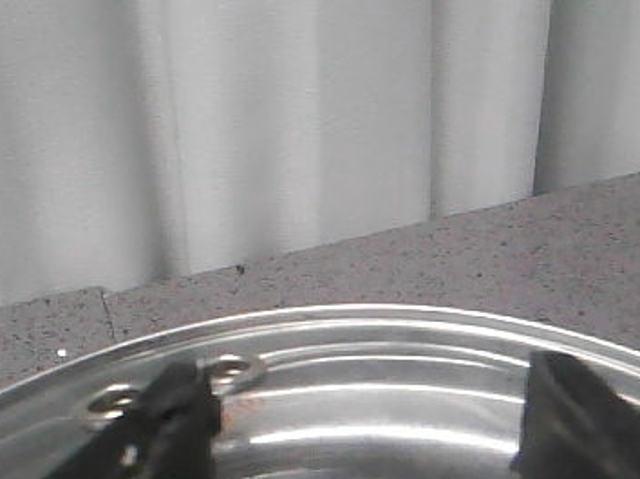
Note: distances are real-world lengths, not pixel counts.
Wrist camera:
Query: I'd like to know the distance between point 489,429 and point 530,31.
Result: Looks like 35.8cm.
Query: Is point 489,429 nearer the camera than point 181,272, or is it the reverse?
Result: Point 489,429, I think.
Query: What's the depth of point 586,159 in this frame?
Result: Close to 60.4cm.
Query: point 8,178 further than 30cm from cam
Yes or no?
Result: yes
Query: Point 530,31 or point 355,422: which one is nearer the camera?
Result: That's point 355,422.
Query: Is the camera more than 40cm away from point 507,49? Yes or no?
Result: yes
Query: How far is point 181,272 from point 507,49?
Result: roughly 22.8cm
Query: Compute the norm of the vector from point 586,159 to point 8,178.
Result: Best guess: 37.2cm.
